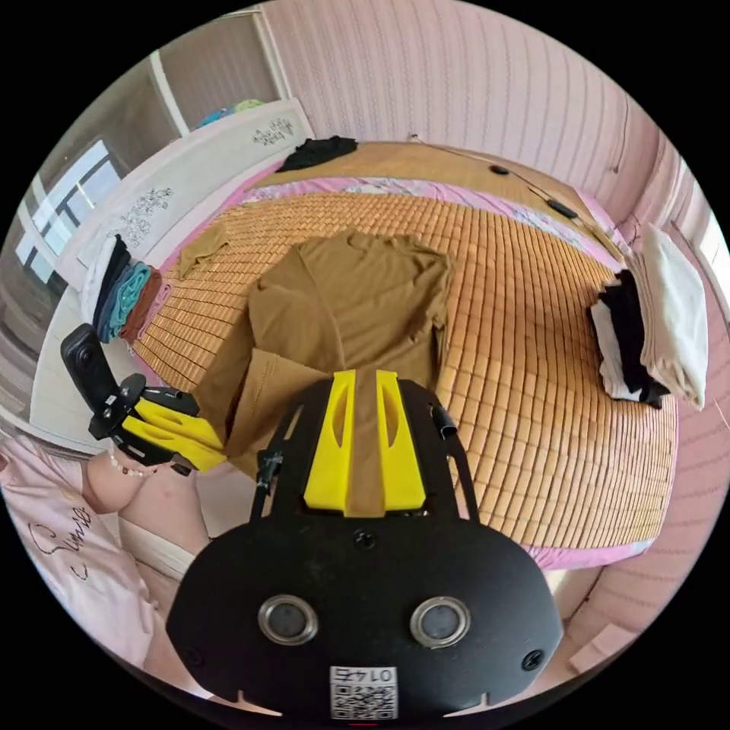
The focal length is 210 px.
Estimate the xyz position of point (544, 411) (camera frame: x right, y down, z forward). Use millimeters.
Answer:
(324, 68, 305)

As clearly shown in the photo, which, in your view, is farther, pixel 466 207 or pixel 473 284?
pixel 466 207

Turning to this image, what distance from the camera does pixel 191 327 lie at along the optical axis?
0.489 metres

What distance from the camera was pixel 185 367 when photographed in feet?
1.430

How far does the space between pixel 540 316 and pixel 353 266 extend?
45.4 cm

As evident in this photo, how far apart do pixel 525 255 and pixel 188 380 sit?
0.956 m

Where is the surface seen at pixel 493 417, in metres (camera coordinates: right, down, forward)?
(0.211, 0.073, 0.317)

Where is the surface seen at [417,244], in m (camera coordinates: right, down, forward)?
(0.127, -0.325, 0.475)

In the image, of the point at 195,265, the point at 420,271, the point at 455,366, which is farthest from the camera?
the point at 195,265

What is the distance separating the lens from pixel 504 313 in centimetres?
39.1

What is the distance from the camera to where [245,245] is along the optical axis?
602 millimetres

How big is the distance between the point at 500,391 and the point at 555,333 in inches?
8.67

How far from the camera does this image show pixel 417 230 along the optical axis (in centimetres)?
51.3

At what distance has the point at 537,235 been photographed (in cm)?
48.6

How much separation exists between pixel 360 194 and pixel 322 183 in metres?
0.279

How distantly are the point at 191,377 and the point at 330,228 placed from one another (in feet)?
1.875

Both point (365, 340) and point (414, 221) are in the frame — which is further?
point (414, 221)

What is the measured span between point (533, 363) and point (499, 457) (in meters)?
0.193

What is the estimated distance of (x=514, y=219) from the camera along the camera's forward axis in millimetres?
524

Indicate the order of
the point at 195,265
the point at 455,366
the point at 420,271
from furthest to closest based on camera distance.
the point at 195,265 > the point at 420,271 > the point at 455,366

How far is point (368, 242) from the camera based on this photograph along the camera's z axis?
1.665 ft

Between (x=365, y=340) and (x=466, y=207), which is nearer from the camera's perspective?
(x=365, y=340)

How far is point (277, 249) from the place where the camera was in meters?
0.553
